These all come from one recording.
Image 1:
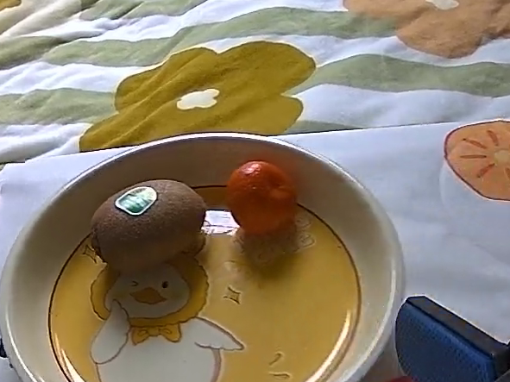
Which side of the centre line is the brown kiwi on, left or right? left
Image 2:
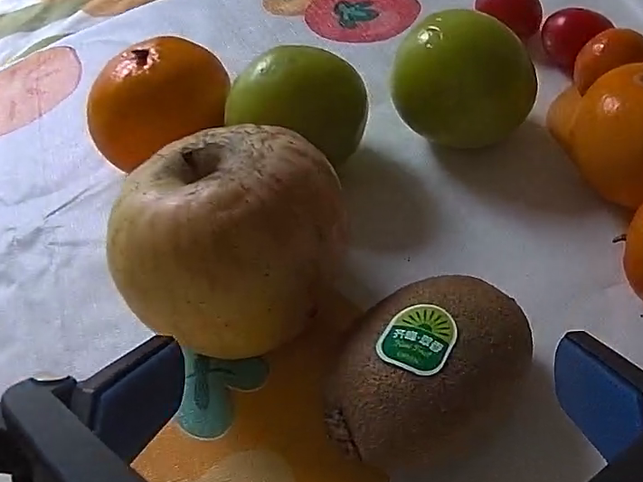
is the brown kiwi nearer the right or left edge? right
